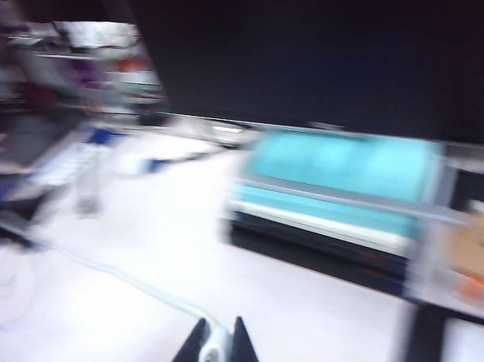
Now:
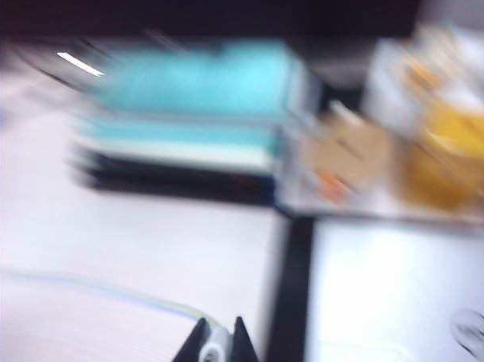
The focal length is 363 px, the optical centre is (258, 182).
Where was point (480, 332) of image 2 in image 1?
out of view
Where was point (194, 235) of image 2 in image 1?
[320, 307]
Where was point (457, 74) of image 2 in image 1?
out of view
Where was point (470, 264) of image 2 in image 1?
out of view
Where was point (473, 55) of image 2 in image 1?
out of view
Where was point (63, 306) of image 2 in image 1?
hidden
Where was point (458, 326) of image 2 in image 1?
out of view
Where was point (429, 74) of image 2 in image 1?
out of view
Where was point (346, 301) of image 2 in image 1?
out of view
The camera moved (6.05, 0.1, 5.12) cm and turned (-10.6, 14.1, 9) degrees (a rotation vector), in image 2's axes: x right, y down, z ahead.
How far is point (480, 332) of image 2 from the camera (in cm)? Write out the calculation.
Same point in image 1: out of view, so can't triangulate
Depth ≈ 36.6 cm
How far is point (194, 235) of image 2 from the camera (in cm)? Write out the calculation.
Same point in image 1: (320, 307)
Lens distortion: small
Corrected for the turn = (320, 307) rotated by (10.6, -14.1, -9) degrees = (242, 231)
Shift in x = 242 - 194 = 48 px
Pixels from centre = 242 - 258 = -16 px
Depth = (focal length · move right - pixels from centre · move ahead) / shift = (363 · 6.05 - (-16) · 5.12) / 48 = (2196.15 - (-81.92)) / 48 = 2278.07 / 48 = 47.5 cm
